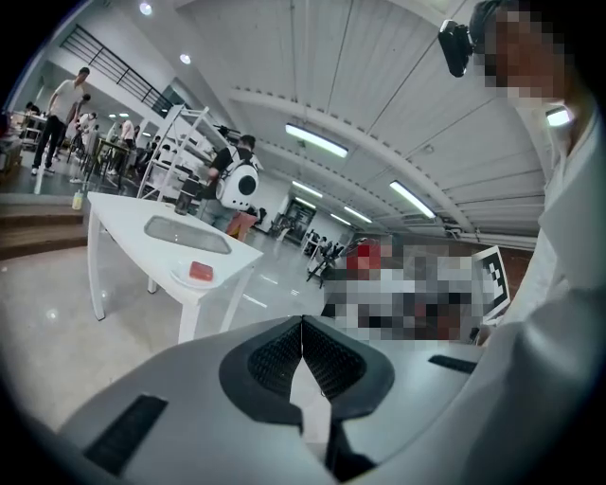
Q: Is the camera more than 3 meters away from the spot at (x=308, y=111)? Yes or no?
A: no
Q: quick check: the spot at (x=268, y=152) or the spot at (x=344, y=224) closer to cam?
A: the spot at (x=268, y=152)
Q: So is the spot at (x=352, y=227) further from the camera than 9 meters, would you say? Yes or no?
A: no
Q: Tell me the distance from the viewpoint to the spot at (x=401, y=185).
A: 2.18 meters
